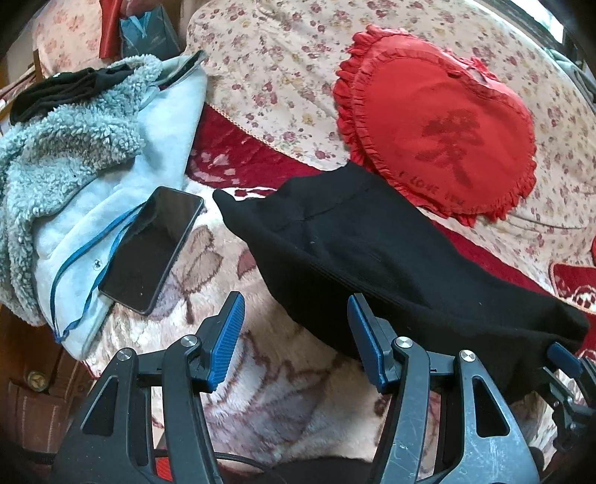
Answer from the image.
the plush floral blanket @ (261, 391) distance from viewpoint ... 15.9cm
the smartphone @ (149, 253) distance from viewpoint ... 21.7cm
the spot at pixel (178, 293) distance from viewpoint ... 20.1cm
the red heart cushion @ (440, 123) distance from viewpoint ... 26.7cm
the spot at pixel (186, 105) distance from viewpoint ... 29.3cm
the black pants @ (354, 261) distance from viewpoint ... 20.7cm
